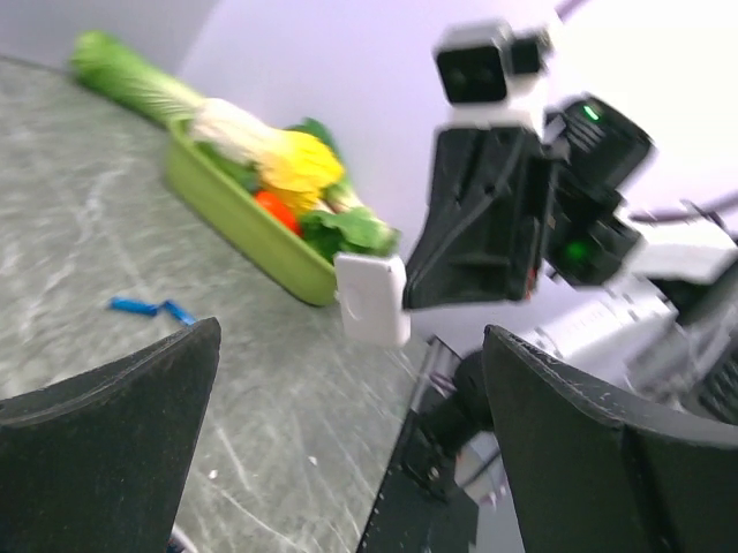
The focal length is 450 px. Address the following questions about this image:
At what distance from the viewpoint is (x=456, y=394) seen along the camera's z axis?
0.558m

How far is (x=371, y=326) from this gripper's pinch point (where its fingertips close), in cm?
7.8

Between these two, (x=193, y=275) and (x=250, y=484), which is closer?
(x=250, y=484)

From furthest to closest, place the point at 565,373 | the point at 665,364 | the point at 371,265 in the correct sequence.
the point at 665,364
the point at 371,265
the point at 565,373

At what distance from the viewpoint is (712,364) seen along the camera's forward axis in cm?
66.5

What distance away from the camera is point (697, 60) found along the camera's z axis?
0.652 m

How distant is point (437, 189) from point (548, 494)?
0.625 feet

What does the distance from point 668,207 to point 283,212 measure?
1.958 feet

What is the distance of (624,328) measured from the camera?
516 millimetres

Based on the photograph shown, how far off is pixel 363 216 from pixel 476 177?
42.2 cm

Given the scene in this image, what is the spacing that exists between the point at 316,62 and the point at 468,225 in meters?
0.682

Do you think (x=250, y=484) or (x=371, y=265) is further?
(x=250, y=484)

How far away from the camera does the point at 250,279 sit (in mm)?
591

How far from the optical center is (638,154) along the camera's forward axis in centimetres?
29.8

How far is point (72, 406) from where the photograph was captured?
79 mm

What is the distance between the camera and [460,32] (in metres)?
0.264

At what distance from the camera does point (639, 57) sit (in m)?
0.669

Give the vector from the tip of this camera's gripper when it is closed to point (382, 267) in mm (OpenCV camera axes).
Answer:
(13, -23, 58)

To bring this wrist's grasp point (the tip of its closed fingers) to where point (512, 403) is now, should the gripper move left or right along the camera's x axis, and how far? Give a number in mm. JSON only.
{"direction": "right", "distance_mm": 44}

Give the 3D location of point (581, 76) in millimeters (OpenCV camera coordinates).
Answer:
(333, -315, 694)

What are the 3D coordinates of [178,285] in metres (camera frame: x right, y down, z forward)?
(-0.205, 0.006, 0.487)

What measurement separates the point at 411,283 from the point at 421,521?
13.64 inches

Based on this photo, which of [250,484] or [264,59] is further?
[264,59]

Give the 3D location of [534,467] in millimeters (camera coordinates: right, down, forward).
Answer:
(38, 43, 102)

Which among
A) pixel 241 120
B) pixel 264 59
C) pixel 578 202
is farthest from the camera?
pixel 264 59

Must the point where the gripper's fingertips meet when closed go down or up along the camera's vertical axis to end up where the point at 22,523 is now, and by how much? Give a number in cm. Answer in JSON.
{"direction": "down", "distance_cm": 1.9}

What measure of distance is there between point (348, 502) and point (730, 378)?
615 millimetres
